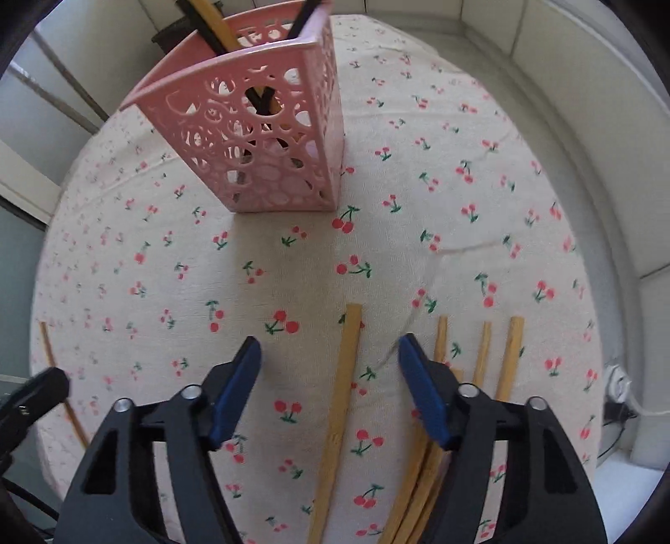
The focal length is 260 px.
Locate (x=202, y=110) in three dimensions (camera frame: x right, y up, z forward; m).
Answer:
(-0.045, 0.059, 0.070)

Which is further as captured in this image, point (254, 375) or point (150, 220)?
point (150, 220)

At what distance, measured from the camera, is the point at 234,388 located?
0.267ft

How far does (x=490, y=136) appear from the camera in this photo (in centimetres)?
14.6

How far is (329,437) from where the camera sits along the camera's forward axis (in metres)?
0.108

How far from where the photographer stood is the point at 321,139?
89 mm

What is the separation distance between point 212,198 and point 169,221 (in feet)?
0.127

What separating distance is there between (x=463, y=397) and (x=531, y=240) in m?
0.114

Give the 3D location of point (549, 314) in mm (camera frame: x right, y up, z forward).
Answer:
(127, -22, 109)

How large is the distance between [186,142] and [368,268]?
0.348 feet

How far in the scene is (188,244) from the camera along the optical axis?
0.151 m

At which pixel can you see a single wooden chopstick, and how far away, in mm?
[339,414], 111 mm

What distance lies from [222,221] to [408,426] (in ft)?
0.519

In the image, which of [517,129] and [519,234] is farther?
[517,129]

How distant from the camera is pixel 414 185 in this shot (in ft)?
0.463

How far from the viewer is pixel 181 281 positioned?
0.144 metres

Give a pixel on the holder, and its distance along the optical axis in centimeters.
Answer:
[260,134], 8.5 centimeters

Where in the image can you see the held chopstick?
[73,418]

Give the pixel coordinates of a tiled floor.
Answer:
(607, 126)

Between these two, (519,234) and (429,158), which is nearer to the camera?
(519,234)

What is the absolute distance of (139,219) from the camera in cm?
16.6
